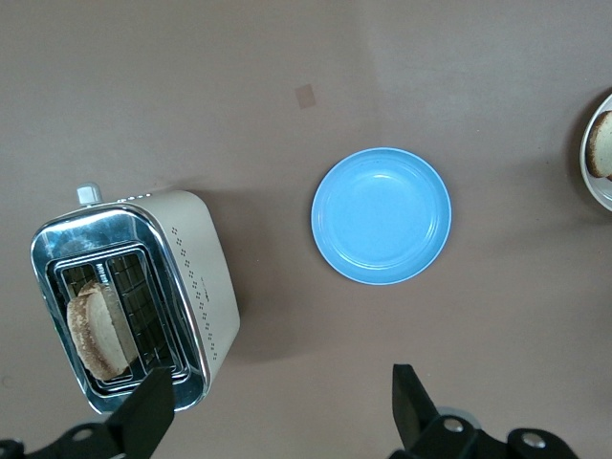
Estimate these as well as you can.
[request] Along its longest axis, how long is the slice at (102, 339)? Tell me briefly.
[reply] It measures roughly 0.098 meters.
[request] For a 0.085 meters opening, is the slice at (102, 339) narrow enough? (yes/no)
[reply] yes
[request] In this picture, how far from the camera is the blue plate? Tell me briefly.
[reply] It's roughly 0.543 meters from the lens.
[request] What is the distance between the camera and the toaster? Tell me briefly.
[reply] The depth is 0.384 meters.
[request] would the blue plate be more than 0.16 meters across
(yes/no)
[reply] yes
